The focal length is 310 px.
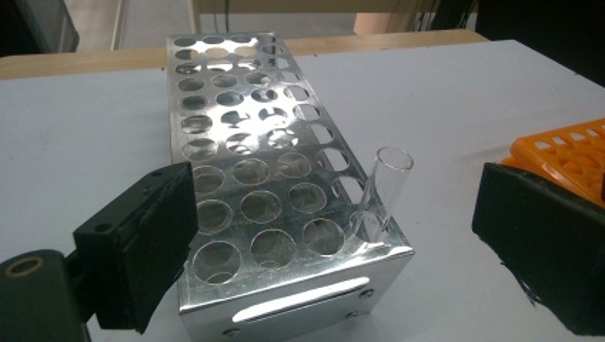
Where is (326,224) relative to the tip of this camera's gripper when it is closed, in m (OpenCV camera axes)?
(0.001, 0.023, 0.033)

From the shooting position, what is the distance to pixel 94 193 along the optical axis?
0.233m

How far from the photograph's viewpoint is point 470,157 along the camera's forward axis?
310mm

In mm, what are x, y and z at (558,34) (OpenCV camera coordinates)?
(845, -451, 1016)

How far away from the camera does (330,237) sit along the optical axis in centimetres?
14.1

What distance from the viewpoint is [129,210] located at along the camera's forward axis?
0.066m

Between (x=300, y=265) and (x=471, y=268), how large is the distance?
0.156 metres

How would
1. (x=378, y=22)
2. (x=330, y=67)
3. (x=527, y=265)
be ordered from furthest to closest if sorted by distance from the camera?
(x=378, y=22) > (x=330, y=67) > (x=527, y=265)

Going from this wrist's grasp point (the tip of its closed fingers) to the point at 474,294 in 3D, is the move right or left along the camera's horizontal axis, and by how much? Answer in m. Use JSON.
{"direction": "right", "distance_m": 0.106}

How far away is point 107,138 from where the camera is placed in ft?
0.905

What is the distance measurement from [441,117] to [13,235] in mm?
396

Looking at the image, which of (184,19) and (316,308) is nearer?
(316,308)

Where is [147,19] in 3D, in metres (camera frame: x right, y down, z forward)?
(-1.068, -1.049, 2.119)

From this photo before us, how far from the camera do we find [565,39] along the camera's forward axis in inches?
39.14

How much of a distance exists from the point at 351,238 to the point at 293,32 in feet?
7.383

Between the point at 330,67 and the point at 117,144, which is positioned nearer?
the point at 117,144

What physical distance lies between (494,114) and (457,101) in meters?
0.045

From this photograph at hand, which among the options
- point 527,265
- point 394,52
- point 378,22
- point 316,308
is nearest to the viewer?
point 527,265

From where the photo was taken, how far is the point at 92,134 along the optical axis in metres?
0.278

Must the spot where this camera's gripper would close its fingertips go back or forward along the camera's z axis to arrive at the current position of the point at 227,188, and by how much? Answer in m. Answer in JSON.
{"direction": "forward", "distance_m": 0.042}

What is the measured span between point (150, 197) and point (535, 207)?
92mm

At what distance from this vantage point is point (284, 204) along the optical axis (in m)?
0.150

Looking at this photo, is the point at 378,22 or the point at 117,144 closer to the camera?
the point at 117,144

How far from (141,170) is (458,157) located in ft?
0.962

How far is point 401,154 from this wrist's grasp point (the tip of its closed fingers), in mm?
33

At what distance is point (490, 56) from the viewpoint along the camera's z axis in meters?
0.496

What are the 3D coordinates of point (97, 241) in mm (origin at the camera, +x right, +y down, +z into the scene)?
(-39, 13, 59)
